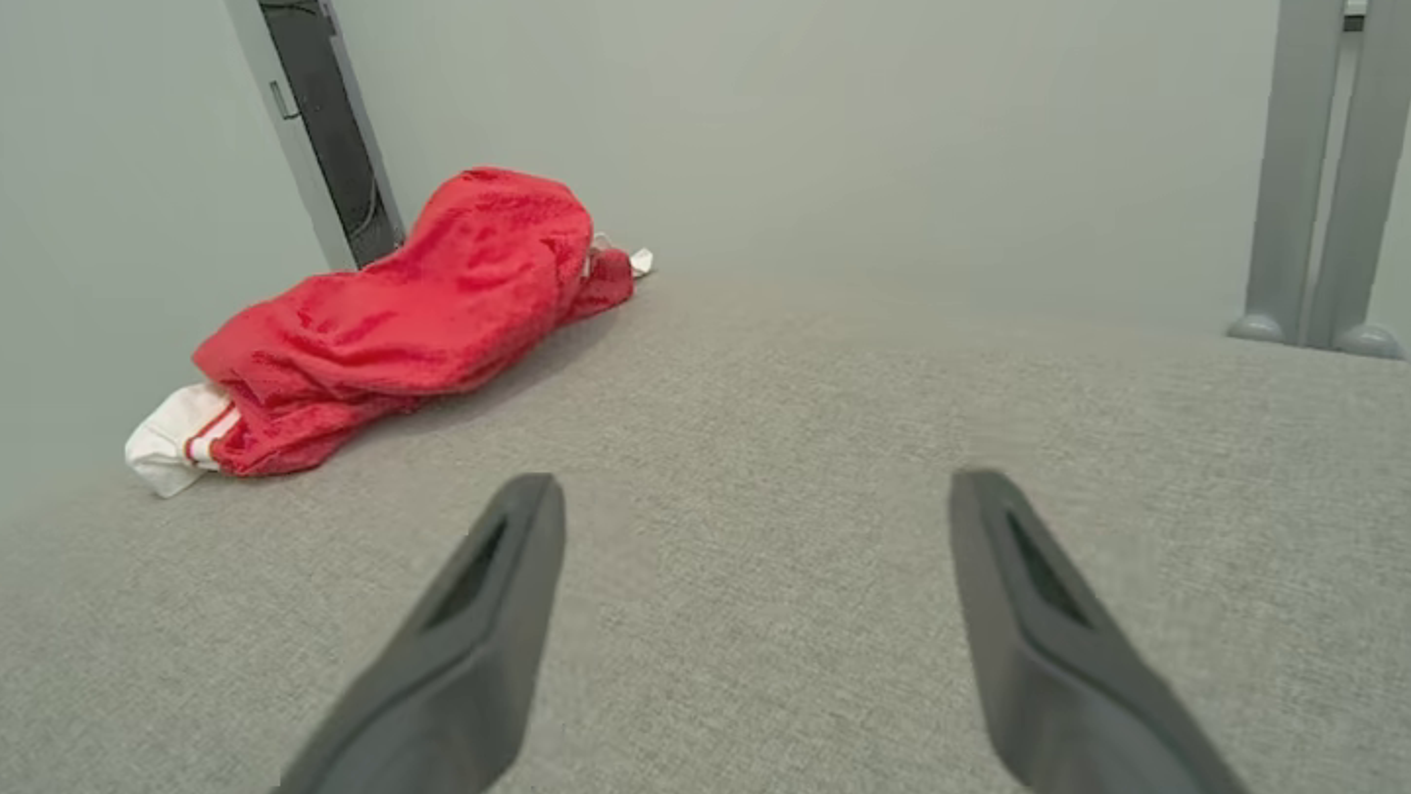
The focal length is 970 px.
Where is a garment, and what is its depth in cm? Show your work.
Position in the image: (387, 330)
Endpoints: (137, 478), (587, 210)
Apparent size = sqrt((587 - 137)^2 + (478 - 210)^2) = 524 px
Real size: about 24.6 cm
Distance from the camera = focal length * real size / apparent size = 970 * 24.6 / 524 = 45.5 cm
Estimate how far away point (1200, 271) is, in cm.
69.3
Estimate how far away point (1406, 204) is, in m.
0.600
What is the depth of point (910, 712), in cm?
25.0
